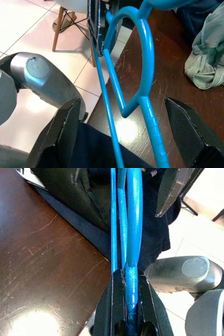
Query: Find the distance between the surface at (138, 203) and the camera.
A. 0.07 m B. 0.23 m C. 0.12 m D. 0.42 m
Result: A.
Query: Work out how far the surface at (56, 281) is from the surface at (64, 282). Report lengths in m. A rough figure will do.
Result: 0.01 m
Query: What's the depth of the surface at (135, 290) in this frame?
A. 0.12 m B. 0.18 m C. 0.08 m
Result: C.
